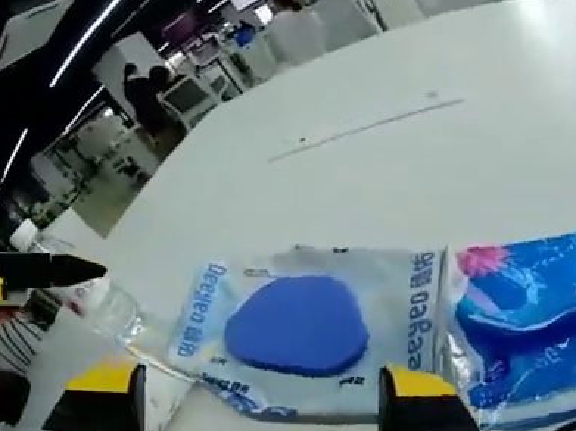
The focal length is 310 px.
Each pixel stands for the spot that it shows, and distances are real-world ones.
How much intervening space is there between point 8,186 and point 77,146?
149.7 centimetres

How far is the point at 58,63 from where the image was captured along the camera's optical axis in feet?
11.522

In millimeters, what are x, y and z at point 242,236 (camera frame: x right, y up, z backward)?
(-51, -23, -344)

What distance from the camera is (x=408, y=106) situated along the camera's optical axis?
1.224 feet

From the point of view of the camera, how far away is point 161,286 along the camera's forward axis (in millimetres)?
355

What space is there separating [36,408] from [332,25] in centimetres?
171.3

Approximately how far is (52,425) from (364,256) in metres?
0.206

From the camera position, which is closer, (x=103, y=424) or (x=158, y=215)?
(x=103, y=424)

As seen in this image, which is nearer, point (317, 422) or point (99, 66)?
point (317, 422)

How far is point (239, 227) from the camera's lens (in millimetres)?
362

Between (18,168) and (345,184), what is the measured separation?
19.416 feet

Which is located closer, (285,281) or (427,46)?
(285,281)

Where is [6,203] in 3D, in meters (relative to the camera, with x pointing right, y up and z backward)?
(-4.739, 0.303, -3.667)

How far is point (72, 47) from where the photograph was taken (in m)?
3.468

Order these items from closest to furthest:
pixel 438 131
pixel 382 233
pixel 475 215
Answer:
pixel 475 215
pixel 382 233
pixel 438 131

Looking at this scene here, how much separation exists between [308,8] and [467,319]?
1.579 metres

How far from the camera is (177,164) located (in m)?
0.760

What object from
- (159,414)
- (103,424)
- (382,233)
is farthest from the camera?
(382,233)

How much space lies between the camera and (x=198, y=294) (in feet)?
0.867

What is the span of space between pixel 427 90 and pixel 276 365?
15.58 inches

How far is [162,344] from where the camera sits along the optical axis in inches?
10.66

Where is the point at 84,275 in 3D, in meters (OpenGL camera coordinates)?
(-0.152, -0.044, -0.195)

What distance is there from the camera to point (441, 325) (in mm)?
138
